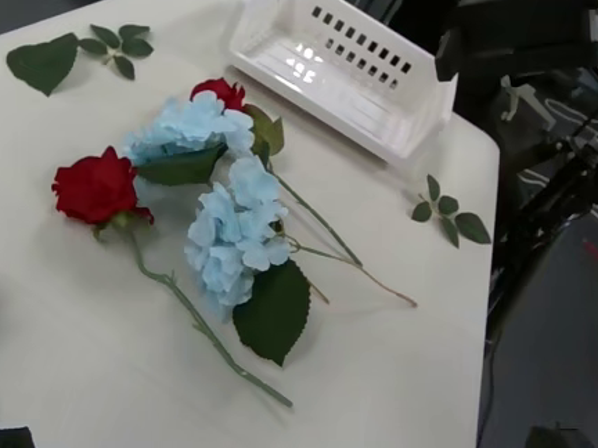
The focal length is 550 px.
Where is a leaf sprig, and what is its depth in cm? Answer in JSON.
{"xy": [446, 210], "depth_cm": 85.1}
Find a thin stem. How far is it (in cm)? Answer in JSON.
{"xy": [128, 235], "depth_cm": 55.5}
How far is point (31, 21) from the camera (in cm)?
206.6
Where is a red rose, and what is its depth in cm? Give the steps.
Location: (107, 185)
Edges: (59, 210), (133, 183)
Apparent size = √((133 − 59)² + (210 − 183)²) = 79 px
True size ≈ 7.4 cm
Depth = focal length × true size ÷ apparent size = 550 × 7.4 ÷ 79 = 51.5 cm
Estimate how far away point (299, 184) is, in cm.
74.2
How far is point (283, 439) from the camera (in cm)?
47.0
